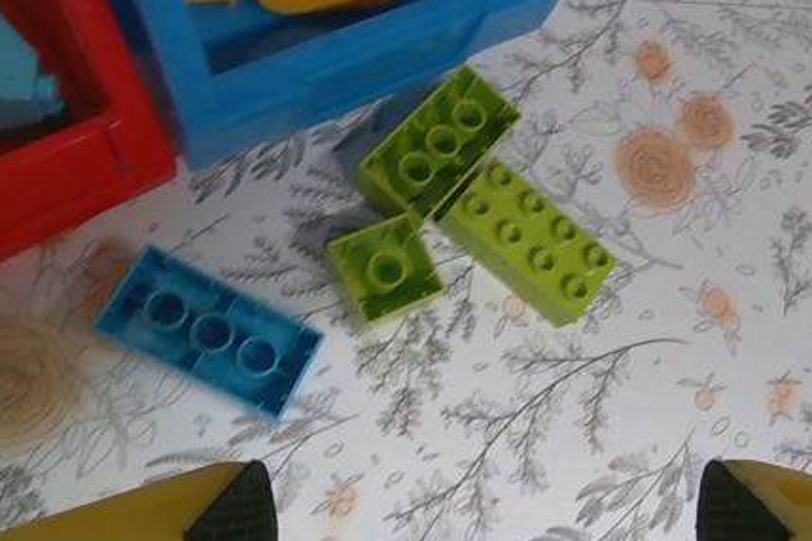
Question: If paint floods the photo upward from the bottom, does the blue brick at (176, 314) stay clear of it longer than the small green brick at (500, 220)? Answer in JSON.
Answer: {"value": "no"}

Question: To have a horizontal scan of the image reach the small green brick at (500, 220) before the blue brick at (176, 314), should it begin at the left or right edge? Answer in JSON.
Answer: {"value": "right"}

Question: If the image is covered over from the bottom upward, is the blue brick at (176, 314) hidden before the small green brick at (500, 220)? Answer in JSON.
Answer: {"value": "yes"}

Question: If the small green brick at (500, 220) were moved halfway toward the blue brick at (176, 314), would it then be left of the blue brick at (176, 314) in the camera's view? Answer in JSON.
Answer: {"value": "no"}

